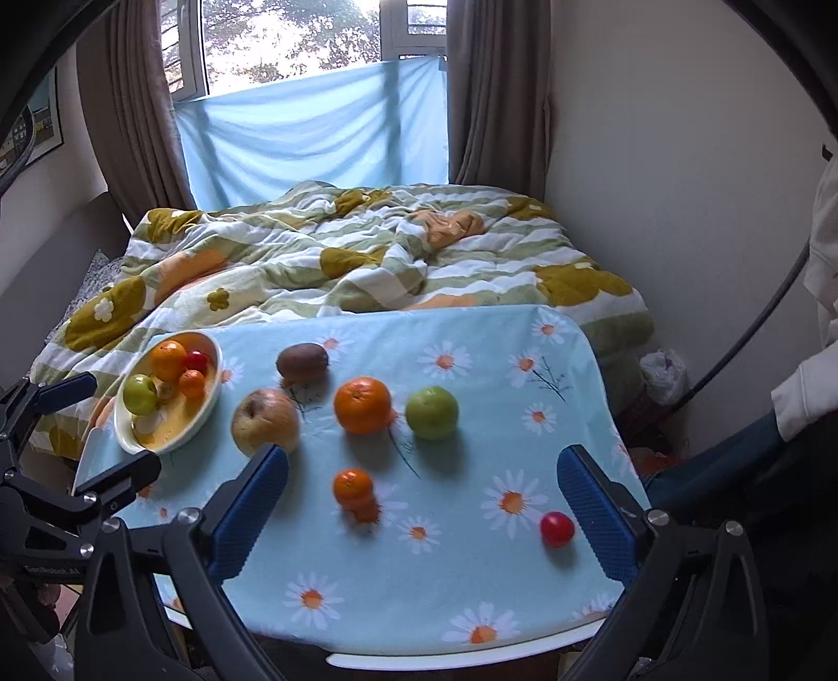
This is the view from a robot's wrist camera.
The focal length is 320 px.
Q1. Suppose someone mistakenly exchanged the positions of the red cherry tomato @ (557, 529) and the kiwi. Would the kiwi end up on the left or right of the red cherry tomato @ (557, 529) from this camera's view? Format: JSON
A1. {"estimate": "right"}

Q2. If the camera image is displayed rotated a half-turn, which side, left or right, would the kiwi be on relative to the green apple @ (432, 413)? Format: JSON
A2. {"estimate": "right"}

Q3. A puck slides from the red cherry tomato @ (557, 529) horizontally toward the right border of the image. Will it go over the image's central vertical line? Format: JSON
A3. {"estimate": "no"}

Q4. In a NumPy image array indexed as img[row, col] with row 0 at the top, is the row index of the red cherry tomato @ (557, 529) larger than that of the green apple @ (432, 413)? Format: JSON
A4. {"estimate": "yes"}

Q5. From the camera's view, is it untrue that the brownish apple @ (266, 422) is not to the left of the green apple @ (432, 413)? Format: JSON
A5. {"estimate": "yes"}

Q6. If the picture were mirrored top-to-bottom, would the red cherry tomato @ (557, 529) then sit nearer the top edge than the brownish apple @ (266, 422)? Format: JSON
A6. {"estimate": "yes"}

